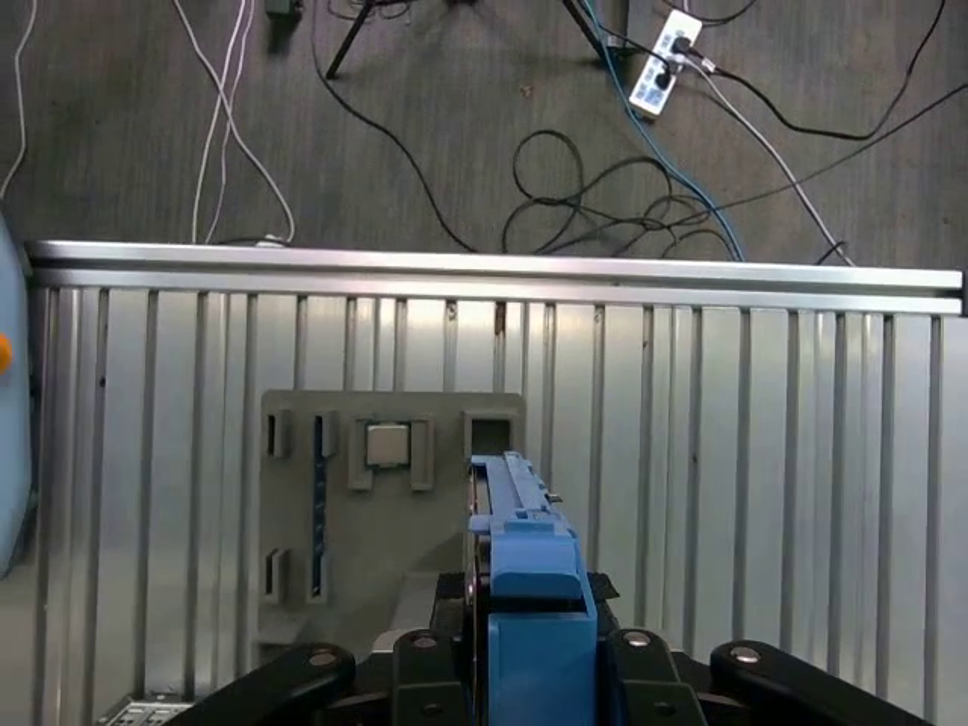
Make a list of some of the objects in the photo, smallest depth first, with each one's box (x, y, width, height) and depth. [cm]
1. gray plastic board: [259, 390, 266, 266]; 47.1 cm
2. white power strip: [629, 11, 73, 107]; 132.4 cm
3. black cable: [501, 130, 210, 127]; 135.0 cm

